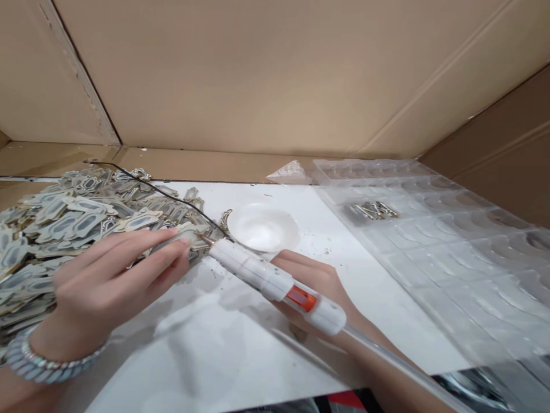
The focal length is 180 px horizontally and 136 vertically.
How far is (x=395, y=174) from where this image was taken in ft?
1.97

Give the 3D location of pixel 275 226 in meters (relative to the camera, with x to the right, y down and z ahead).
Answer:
(-0.001, 0.048, 0.333)

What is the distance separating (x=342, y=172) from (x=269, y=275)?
470mm

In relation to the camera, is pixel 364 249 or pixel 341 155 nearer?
pixel 364 249

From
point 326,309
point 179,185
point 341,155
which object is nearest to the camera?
point 326,309

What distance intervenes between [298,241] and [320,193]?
18.9 centimetres

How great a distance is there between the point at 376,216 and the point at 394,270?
12.5 centimetres

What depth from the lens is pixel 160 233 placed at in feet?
0.44

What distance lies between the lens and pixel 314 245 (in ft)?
1.15

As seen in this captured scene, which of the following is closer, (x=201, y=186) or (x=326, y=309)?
(x=326, y=309)

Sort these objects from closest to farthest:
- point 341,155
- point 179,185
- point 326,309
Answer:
1. point 326,309
2. point 179,185
3. point 341,155

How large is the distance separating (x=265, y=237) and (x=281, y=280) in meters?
0.17

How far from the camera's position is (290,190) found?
446mm

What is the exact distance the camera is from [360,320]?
0.18 m

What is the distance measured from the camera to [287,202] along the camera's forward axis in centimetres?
41.3

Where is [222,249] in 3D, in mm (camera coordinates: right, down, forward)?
(-45, 48, 148)

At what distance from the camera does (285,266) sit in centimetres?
17.9

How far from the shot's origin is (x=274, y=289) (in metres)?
0.13

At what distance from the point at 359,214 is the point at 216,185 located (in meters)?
0.31

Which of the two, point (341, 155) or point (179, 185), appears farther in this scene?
point (341, 155)

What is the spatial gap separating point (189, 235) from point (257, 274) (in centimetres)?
8.3

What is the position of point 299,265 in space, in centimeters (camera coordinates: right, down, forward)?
(2.1, 7.4, 18.1)

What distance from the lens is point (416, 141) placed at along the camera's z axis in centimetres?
64.8
